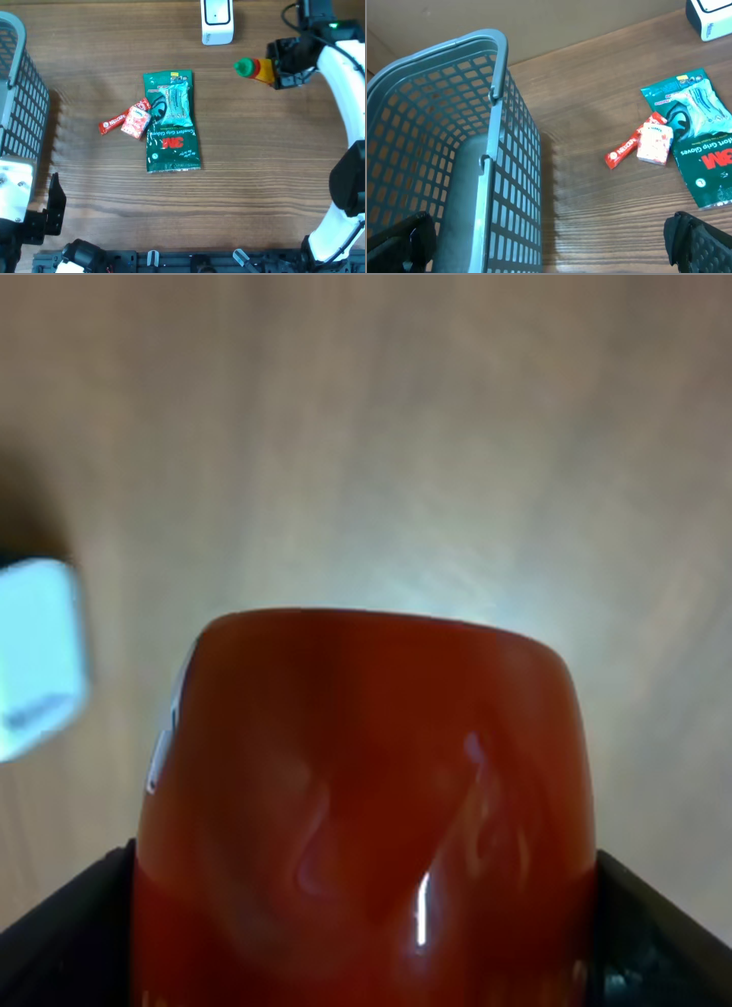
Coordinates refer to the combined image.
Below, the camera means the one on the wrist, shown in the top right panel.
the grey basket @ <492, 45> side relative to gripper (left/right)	left
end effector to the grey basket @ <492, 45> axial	37.2 cm
